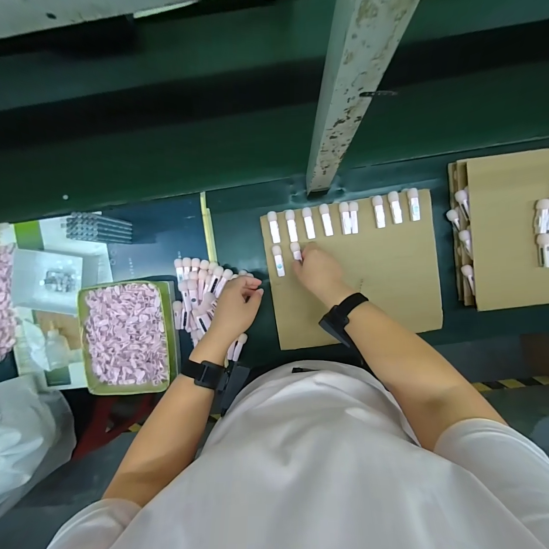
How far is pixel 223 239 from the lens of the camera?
596 millimetres

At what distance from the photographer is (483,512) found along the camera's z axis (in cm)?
18.0

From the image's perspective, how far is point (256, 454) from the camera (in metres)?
0.236

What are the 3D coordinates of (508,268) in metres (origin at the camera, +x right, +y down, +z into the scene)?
(0.502, -0.012, 0.567)

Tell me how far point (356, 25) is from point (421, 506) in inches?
12.61

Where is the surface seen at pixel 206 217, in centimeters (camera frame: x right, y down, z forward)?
(-15.0, -12.5, 58.5)

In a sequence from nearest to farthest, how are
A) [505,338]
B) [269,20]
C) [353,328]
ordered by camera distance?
[353,328] → [269,20] → [505,338]

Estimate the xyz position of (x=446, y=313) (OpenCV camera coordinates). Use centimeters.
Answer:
(36.6, 8.4, 56.2)

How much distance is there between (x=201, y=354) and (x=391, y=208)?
450 mm

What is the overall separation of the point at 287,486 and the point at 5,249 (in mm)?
765

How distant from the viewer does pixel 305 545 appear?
17.3cm

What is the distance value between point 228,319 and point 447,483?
1.049ft

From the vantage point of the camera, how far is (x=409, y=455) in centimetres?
22.3

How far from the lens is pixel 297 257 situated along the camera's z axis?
1.802 ft

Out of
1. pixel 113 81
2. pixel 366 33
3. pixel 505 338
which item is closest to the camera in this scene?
pixel 366 33

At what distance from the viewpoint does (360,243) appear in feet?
1.801

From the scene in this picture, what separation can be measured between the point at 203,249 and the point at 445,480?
533 mm

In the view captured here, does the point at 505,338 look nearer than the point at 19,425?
No

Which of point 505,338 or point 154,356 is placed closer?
point 154,356

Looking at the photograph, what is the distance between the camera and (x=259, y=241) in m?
0.601

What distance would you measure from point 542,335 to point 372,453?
4.704 ft

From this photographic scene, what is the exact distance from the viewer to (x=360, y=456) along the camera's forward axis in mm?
219
